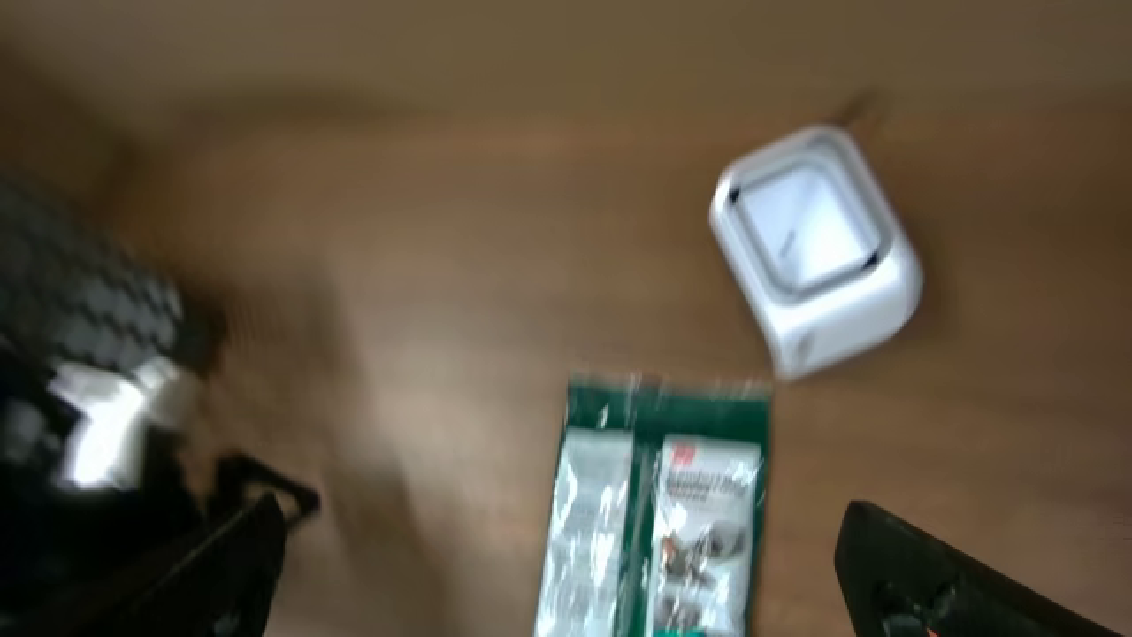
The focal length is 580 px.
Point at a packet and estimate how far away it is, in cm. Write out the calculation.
Position in the image: (655, 533)
Edges: (552, 504), (760, 519)
Size in pixels = √((760 - 552)² + (519 - 504)²) = 209 px
True size ≈ 13.7 cm
Depth = focal length · true size / size in pixels = 580 · 13.7 / 209 = 38.0 cm
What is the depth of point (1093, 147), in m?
0.39
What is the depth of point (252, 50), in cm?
57.3
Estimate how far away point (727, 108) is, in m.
0.50
